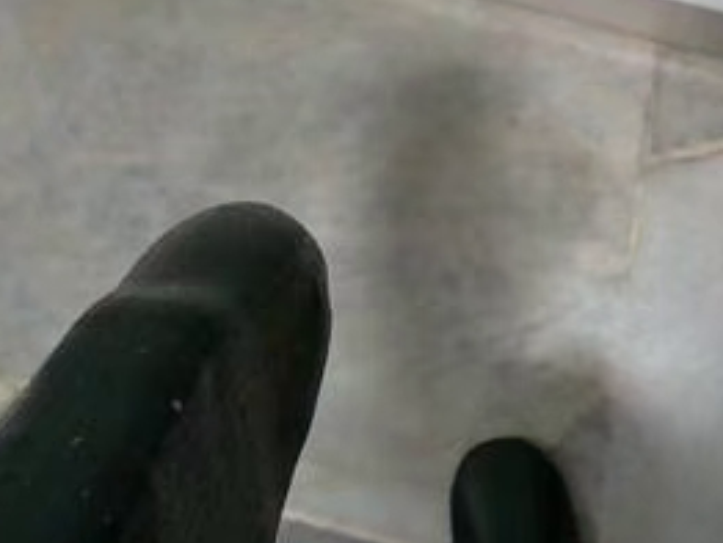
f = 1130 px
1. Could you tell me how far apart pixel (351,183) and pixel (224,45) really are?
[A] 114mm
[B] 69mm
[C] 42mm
A
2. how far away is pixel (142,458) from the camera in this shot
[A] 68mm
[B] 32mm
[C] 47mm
A
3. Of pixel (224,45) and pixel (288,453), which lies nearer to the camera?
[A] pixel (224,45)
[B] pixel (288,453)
B
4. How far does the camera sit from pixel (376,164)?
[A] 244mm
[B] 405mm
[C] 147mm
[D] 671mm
D
